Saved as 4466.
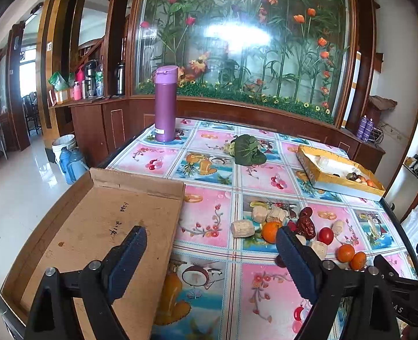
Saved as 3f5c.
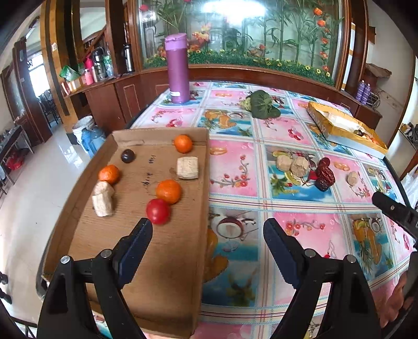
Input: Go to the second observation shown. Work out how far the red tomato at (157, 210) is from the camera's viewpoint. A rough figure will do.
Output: about 18cm
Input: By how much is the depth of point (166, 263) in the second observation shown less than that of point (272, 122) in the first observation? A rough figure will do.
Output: 112cm
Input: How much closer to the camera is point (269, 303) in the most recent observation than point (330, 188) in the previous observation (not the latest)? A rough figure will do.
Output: 24cm
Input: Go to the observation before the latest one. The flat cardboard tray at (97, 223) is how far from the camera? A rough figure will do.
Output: about 23cm
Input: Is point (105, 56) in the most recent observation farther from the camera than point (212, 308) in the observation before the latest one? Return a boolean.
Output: true
